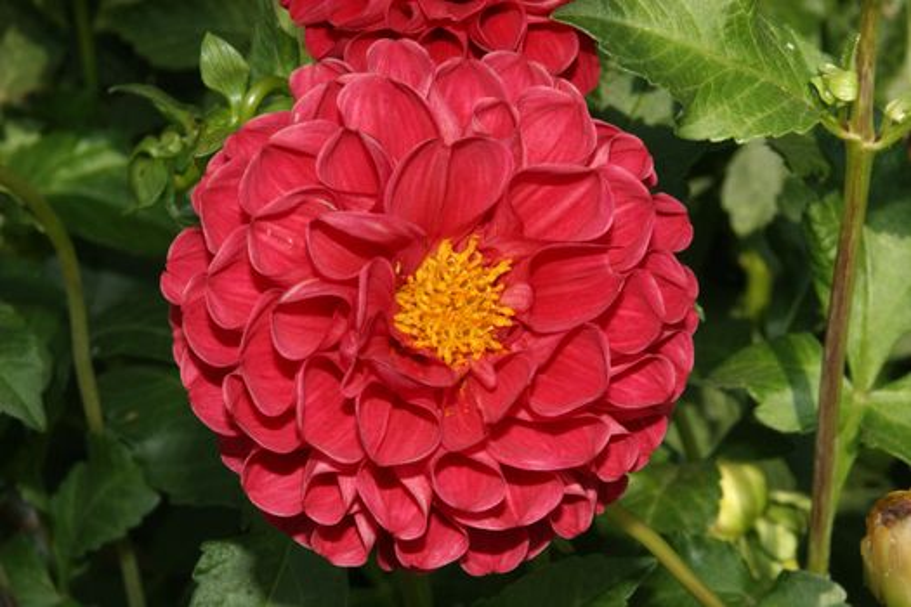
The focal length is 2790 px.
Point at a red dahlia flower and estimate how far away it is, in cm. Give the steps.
Pixel: (432, 311)
Endpoints: (318, 66), (542, 545)
Apparent size = sqrt((542 - 318)^2 + (545 - 66)^2) = 529 px
True size: about 9.7 cm
Distance = focal length * true size / apparent size = 2790 * 9.7 / 529 = 51.2 cm
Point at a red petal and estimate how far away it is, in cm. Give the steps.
Pixel: (450, 184)
Endpoints: (389, 212), (511, 156)
Apparent size = sqrt((511 - 389)^2 + (212 - 156)^2) = 134 px
True size: about 2.4 cm
Distance = focal length * true size / apparent size = 2790 * 2.4 / 134 = 50.0 cm
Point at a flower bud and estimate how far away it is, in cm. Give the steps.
Pixel: (740, 500)
Endpoints: (731, 538), (748, 463)
Apparent size = sqrt((748 - 731)^2 + (538 - 463)^2) = 77 px
True size: about 1.8 cm
Distance = focal length * true size / apparent size = 2790 * 1.8 / 77 = 65.2 cm
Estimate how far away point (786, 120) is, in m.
0.537
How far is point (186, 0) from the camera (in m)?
0.755
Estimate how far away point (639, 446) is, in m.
0.530
